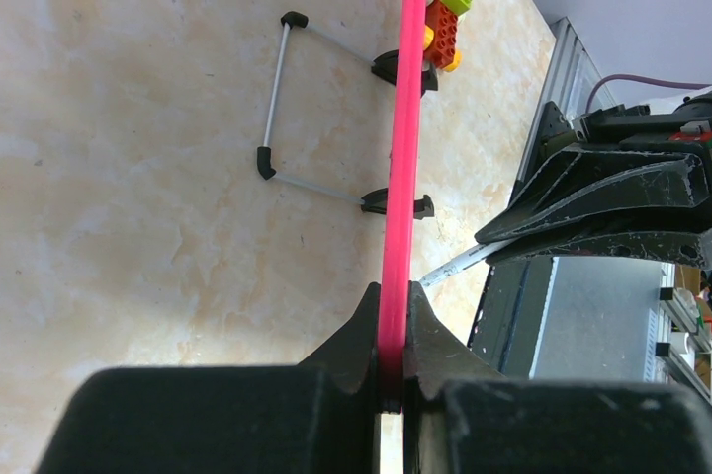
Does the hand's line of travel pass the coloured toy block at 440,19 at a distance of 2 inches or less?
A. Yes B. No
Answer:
B.
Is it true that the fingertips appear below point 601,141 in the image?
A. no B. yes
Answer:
B.
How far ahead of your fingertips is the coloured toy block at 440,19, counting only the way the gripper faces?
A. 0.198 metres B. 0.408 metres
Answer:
B.
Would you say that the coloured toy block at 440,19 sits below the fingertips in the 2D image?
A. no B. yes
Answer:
A.
